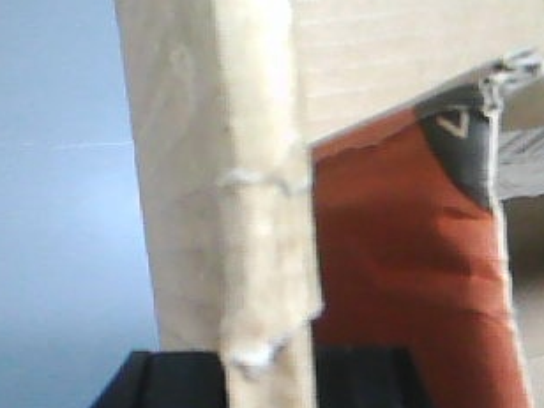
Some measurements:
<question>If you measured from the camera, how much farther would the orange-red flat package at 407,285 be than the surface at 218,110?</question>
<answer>6.7 cm.</answer>
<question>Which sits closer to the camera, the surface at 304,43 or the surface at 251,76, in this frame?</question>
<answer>The surface at 251,76.</answer>
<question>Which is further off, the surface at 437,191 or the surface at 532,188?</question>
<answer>The surface at 532,188.</answer>
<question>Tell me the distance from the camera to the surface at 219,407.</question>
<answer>9.7 cm.</answer>
